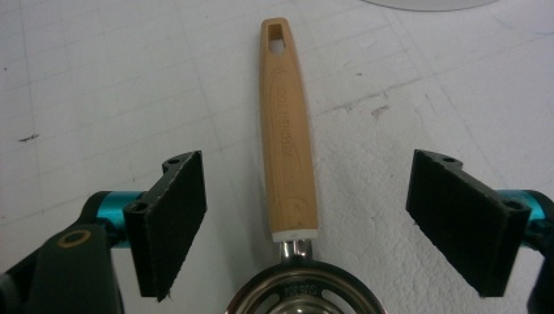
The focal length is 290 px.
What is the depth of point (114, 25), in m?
0.175
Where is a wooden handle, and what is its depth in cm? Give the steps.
Pixel: (285, 131)
Edges: (262, 131), (307, 127)
Apparent size = sqrt((307 - 262)^2 + (131 - 127)^2) = 45 px
Actual size ≈ 2.2 cm
Distance = focal length * actual size / apparent size = 290 * 2.2 / 45 = 14.2 cm
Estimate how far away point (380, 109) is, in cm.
15.3
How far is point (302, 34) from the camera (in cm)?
16.8
